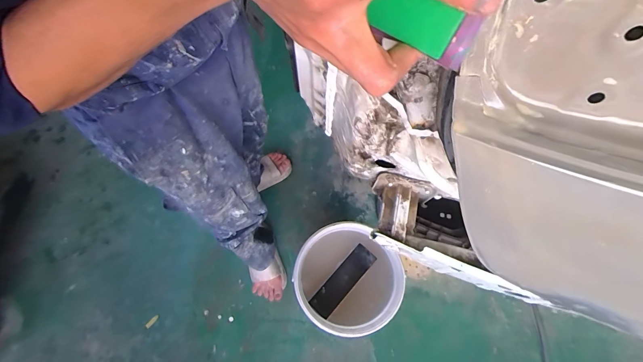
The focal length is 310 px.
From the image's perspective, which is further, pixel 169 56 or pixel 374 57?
pixel 169 56

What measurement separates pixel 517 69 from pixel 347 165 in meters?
0.513

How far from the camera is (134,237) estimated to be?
115.3 cm

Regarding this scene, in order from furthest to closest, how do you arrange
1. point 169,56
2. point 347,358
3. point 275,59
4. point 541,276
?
point 275,59
point 347,358
point 169,56
point 541,276

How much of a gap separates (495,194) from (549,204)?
3.4cm

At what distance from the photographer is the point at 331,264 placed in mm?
909

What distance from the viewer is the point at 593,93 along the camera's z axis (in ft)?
0.672

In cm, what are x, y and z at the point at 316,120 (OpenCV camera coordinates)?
(-1.3, -14.6, 74.9)

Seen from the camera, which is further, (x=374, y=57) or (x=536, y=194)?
(x=536, y=194)

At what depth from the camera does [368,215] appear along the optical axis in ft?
3.915

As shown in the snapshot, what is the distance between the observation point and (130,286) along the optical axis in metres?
1.044

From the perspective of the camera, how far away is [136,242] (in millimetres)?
1157

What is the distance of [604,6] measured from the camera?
0.171 meters

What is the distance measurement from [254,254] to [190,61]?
655 millimetres

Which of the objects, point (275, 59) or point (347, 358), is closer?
point (347, 358)

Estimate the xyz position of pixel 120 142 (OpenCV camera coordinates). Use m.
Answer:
(-0.270, -0.052, 0.418)

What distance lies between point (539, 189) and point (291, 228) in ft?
3.262

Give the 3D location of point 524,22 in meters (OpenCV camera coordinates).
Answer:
(0.123, -0.097, 0.189)

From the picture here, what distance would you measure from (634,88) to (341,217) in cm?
101.6

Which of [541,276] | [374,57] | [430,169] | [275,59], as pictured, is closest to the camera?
[374,57]

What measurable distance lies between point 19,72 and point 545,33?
0.349 metres

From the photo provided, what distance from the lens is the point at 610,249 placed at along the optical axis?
22.4 cm

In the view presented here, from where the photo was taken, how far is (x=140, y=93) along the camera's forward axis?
0.376 m
